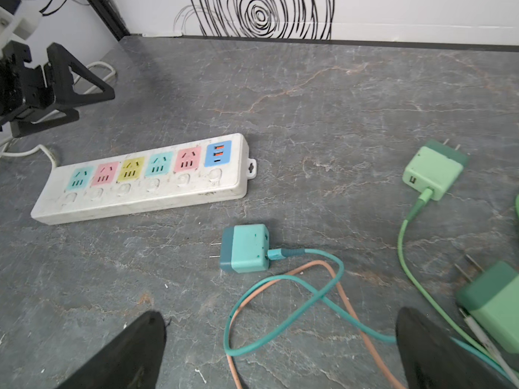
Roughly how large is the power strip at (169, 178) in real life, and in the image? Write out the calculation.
Real size: about 31.3 cm
Opposite edges: (36, 203), (256, 162)
Apparent size = sqrt((256 - 36)^2 + (203 - 162)^2) = 224 px
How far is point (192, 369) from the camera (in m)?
0.227
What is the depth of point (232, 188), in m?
0.282
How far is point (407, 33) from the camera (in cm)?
40.3
